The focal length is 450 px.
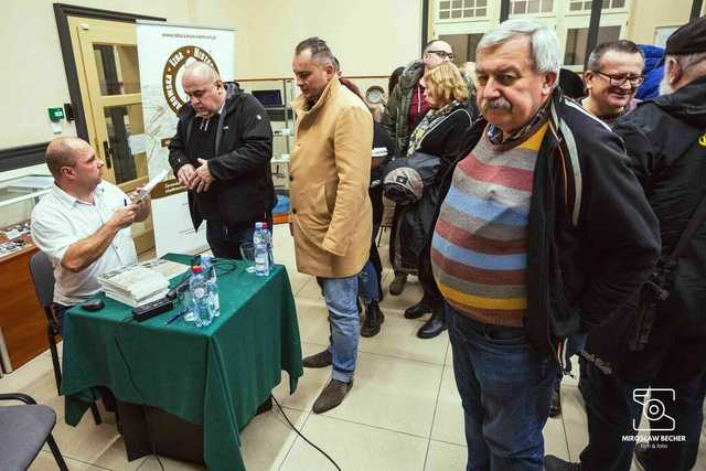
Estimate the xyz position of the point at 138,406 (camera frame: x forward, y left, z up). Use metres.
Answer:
(1.79, 0.86, -0.69)

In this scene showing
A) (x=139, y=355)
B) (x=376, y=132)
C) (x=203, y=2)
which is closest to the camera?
(x=139, y=355)

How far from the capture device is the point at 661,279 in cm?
125

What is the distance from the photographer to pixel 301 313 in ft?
9.92

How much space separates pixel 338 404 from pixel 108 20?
3.49m

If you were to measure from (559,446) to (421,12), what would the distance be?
464cm

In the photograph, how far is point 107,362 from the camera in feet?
5.49

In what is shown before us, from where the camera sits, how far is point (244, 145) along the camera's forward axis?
7.33 feet

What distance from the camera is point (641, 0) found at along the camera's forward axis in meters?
4.82

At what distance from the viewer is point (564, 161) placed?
1.00m

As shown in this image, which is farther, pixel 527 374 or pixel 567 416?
pixel 567 416

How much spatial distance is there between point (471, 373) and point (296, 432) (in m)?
1.00

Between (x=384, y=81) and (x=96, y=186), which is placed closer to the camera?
(x=96, y=186)

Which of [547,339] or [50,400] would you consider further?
[50,400]

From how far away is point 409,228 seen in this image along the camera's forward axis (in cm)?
254

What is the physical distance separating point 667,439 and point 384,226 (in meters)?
2.58

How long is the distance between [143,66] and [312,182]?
88.8 inches

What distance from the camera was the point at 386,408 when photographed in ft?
7.04

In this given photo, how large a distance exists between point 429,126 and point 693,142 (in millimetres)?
1265

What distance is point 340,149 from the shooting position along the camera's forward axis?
69.7 inches

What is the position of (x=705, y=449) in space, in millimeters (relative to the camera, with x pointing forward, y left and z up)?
(1874, -1480, -898)

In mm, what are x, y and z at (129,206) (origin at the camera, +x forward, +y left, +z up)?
(1848, 925, 119)

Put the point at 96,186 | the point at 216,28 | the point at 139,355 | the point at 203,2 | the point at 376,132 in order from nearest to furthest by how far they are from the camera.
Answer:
the point at 139,355 → the point at 96,186 → the point at 376,132 → the point at 216,28 → the point at 203,2
